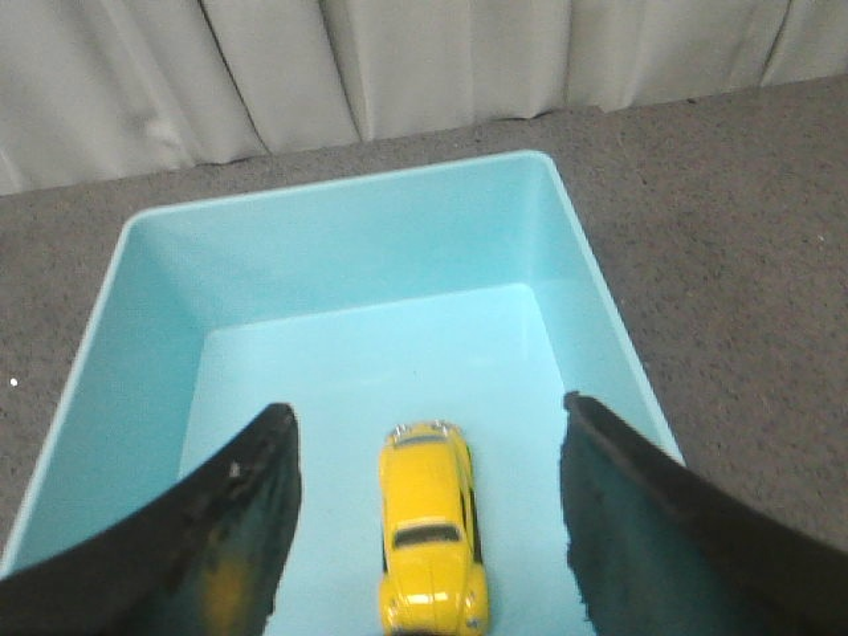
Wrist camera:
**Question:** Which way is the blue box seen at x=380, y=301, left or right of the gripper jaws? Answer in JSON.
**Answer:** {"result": "left"}

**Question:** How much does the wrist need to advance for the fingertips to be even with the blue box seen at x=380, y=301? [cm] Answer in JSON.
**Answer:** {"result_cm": 30.3}

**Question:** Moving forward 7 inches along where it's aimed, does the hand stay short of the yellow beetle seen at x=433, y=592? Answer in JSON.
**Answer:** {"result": false}

